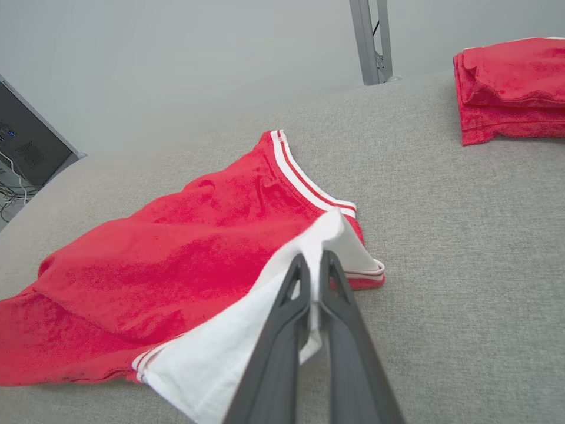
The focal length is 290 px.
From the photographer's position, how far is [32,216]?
19.49 inches

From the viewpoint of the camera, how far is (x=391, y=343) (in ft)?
0.524

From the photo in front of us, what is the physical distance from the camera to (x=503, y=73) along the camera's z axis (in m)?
0.219

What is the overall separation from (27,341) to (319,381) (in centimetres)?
21.3

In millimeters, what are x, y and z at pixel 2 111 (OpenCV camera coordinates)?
(-1412, -505, 1573)

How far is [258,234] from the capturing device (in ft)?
0.717

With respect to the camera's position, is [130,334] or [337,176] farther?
[337,176]

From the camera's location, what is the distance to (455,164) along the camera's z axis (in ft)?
0.755

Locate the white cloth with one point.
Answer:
[241, 341]

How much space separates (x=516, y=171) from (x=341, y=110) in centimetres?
21.5

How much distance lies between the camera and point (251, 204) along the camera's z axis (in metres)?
0.262

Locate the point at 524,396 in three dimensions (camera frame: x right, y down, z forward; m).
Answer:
(0.119, 0.091, 0.122)

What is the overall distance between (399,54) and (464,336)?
2.097 feet

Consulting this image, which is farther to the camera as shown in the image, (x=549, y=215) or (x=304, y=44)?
(x=304, y=44)

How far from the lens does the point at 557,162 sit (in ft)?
0.645

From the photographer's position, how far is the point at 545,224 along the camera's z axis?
0.556 ft

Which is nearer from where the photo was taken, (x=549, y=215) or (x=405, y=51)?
(x=549, y=215)

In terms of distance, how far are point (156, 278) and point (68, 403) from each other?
0.132 meters
